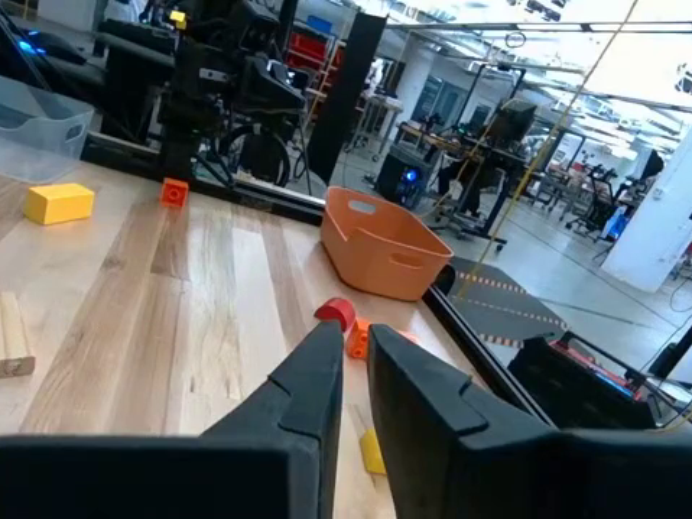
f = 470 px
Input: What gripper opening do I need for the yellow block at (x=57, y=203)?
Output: 0.037m.
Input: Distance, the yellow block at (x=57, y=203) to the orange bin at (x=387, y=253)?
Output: 0.365m.
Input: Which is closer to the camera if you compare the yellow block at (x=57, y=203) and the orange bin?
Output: The yellow block.
